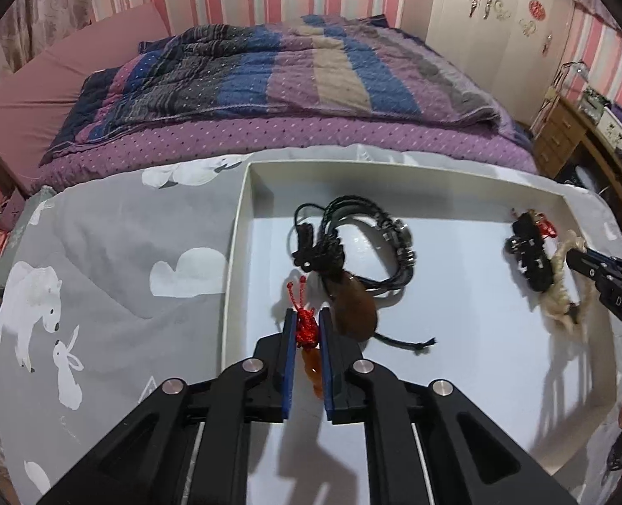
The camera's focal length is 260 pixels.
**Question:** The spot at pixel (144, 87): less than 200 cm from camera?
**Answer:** yes

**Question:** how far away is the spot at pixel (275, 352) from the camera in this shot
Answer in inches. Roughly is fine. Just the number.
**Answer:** 3

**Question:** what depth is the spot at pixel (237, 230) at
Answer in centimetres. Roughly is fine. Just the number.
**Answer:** 14

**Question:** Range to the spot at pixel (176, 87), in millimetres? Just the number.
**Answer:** 755

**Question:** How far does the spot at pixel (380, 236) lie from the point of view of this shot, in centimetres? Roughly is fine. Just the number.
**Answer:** 18

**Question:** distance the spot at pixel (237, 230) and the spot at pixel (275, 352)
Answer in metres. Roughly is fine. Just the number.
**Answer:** 0.07

